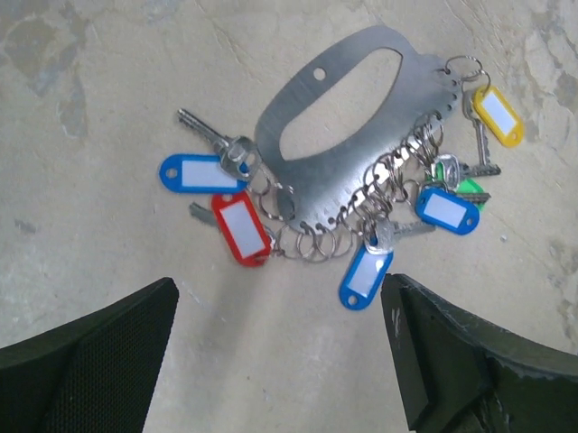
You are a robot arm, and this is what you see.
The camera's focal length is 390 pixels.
Two claims: the blue-tagged key at (x=191, y=173) is to the left of the blue tag at (x=369, y=266), or the blue-tagged key at (x=191, y=173) is to the right of the blue tag at (x=369, y=266), from the camera's view. Which direction appears in the false claim: right or left? Answer: right
If this image had been mistakenly mirrored left-to-right, on which side of the blue tag at (x=369, y=266) would the yellow tag at (x=491, y=107) appear, left or right? Answer: left
If detections are sorted by top-left-origin y in descending order, which comes first, the blue tag at (x=369, y=266) or the yellow tag at (x=491, y=107)? Answer: the blue tag
In which direction, leftward or rightward from the camera, would a sideways sweep of the red tag at (x=247, y=238) bring it into contact with the yellow tag at (x=491, y=107)? Answer: rightward
